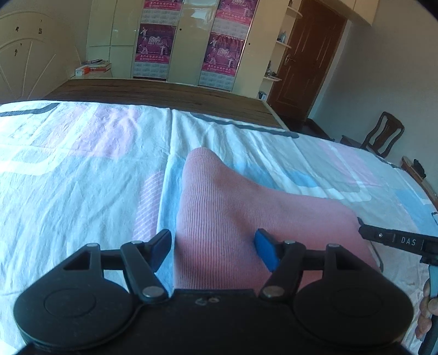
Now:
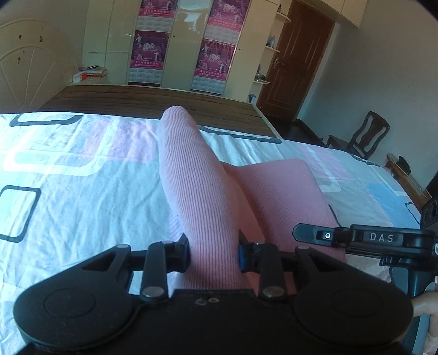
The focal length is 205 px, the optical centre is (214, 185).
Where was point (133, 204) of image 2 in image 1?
[85, 217]
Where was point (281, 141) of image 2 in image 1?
[298, 135]
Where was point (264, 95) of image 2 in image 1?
[274, 93]
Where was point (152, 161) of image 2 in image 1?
[123, 155]
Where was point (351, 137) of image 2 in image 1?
[365, 138]
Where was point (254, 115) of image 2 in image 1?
[265, 111]
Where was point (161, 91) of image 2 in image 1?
[166, 85]
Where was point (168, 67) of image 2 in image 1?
[174, 61]
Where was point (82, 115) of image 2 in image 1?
[59, 103]
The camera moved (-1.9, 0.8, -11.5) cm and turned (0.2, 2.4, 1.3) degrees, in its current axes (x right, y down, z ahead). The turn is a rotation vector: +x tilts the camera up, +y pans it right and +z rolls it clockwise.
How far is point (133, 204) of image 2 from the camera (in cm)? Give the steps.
Match in image 1: (85, 217)
Lens distortion: too large to triangulate
Depth ≈ 28.7 cm
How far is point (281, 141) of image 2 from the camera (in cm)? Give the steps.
Match in image 1: (298, 135)
Lens distortion: too large to triangulate
Depth ≈ 56.4 cm
